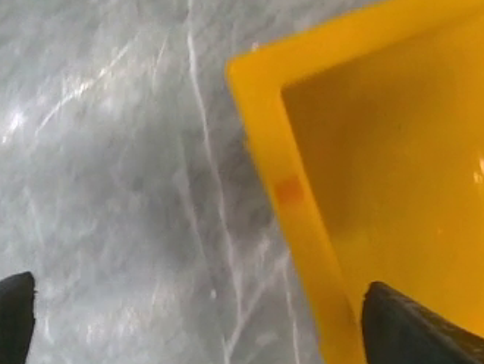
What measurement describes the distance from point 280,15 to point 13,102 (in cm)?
10.3

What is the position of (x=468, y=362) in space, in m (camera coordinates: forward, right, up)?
(0.090, 0.036, -0.028)

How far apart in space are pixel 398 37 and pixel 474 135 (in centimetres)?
10.1

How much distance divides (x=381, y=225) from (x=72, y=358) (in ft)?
0.45

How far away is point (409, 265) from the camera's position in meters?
0.23

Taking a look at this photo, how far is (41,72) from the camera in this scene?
210 millimetres

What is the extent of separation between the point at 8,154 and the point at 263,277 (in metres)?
0.11

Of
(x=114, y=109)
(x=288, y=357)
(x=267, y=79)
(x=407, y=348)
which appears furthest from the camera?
(x=288, y=357)

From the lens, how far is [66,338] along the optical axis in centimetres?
22.8

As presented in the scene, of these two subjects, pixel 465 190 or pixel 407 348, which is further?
pixel 465 190

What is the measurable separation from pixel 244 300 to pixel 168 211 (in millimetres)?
48

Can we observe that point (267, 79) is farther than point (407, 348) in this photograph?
Yes

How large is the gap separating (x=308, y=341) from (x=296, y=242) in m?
0.10

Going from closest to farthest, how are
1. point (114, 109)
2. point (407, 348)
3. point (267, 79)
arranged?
point (407, 348) < point (267, 79) < point (114, 109)

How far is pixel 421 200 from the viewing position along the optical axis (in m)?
0.23

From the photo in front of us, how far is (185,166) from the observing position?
0.22 meters

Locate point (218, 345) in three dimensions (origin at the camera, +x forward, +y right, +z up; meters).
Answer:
(0.233, -0.010, -0.067)

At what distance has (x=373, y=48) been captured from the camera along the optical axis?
5.43 inches

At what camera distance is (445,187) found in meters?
0.23

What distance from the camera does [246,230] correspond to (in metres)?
0.23

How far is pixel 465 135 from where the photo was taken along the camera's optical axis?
0.730 ft

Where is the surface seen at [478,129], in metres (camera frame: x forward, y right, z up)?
(0.223, 0.090, 0.019)
